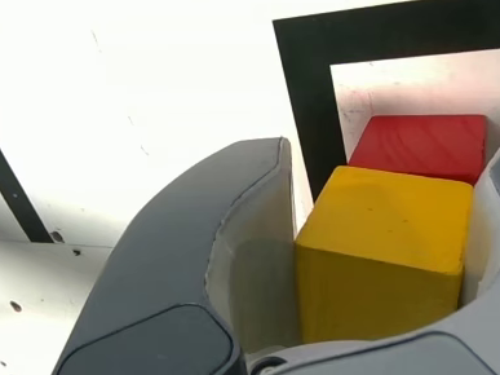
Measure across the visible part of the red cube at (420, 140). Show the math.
True span ~ 4.0 cm
Endpoints: (364, 132), (485, 151)
Span in pixels = sqrt((485 - 364)**2 + (151 - 132)**2) = 122 px
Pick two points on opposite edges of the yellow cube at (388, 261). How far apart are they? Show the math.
True span ~ 3.8 cm
Endpoints: (296, 250), (461, 271)
Span in pixels = sqrt((461 - 296)**2 + (271 - 250)**2) = 166 px
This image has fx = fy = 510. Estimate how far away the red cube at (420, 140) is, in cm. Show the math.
Depth = focal length * true span / span in pixels = 510 * 4.0 / 122 = 16.7 cm
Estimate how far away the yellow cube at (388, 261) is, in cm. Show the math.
Depth = focal length * true span / span in pixels = 510 * 3.8 / 166 = 11.7 cm
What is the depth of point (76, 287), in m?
0.317
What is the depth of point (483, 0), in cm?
15.2
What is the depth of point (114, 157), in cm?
24.1
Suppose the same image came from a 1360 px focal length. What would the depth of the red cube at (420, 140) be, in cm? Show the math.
Depth = focal length * true span / span in pixels = 1360 * 4.0 / 122 = 44.6 cm
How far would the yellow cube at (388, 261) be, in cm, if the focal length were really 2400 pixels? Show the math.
Depth = focal length * true span / span in pixels = 2400 * 3.8 / 166 = 54.9 cm
